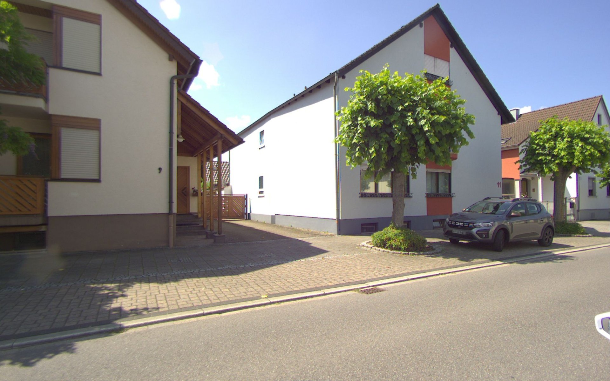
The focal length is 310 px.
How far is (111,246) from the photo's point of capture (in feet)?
27.8

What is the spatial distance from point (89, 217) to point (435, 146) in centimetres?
963

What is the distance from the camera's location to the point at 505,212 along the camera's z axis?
983cm

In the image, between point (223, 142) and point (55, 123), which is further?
point (223, 142)

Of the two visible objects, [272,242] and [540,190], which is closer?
[272,242]

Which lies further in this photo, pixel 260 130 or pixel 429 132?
pixel 260 130

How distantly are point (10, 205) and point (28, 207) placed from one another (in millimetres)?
317

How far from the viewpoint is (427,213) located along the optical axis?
15069mm

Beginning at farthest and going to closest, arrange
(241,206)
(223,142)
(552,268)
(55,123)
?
1. (241,206)
2. (223,142)
3. (55,123)
4. (552,268)

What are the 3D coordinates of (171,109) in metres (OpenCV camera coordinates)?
(-4.08, -2.40, 9.39)

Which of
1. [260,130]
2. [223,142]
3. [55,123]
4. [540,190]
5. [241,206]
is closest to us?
[55,123]

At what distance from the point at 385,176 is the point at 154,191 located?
9.52m

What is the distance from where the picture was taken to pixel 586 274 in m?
6.18

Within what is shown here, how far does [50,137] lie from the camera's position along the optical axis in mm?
8983

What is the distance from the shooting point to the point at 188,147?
14.3 metres

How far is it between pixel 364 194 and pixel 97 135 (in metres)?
9.43

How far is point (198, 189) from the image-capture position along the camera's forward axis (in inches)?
527

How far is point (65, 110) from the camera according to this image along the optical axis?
8127 mm

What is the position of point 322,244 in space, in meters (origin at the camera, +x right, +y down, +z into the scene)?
(0.45, 1.50, 9.44)

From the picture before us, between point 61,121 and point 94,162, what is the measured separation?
1.21 meters

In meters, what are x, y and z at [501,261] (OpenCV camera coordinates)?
(4.83, 1.64, 7.76)

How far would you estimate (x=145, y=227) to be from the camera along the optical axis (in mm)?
9046

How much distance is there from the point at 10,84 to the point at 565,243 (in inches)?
650
